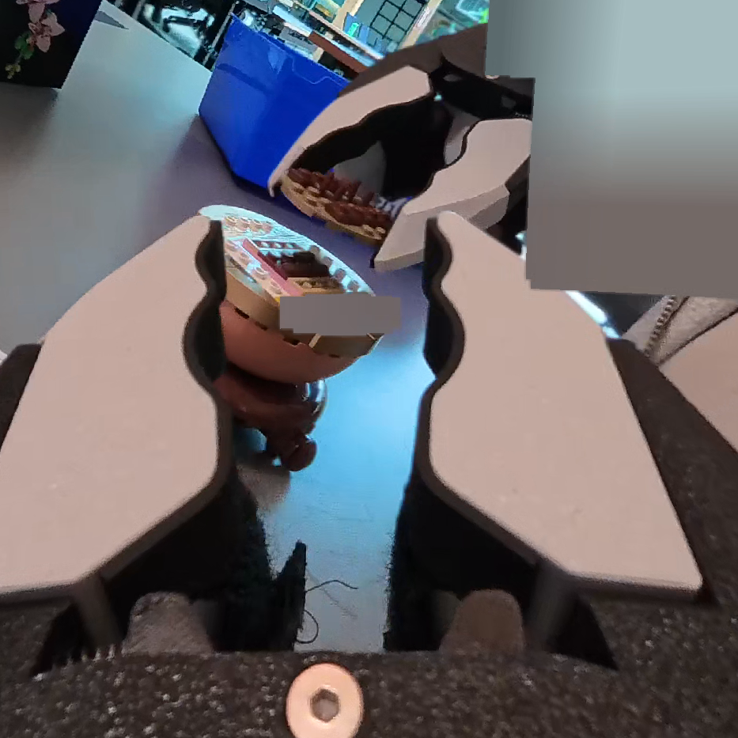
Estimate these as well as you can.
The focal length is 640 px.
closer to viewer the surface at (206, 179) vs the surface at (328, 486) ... the surface at (328, 486)
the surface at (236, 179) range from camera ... 19.9 inches
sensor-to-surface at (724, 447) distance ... 3.2 inches
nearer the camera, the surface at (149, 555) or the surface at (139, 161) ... the surface at (149, 555)
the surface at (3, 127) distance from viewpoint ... 12.9 inches
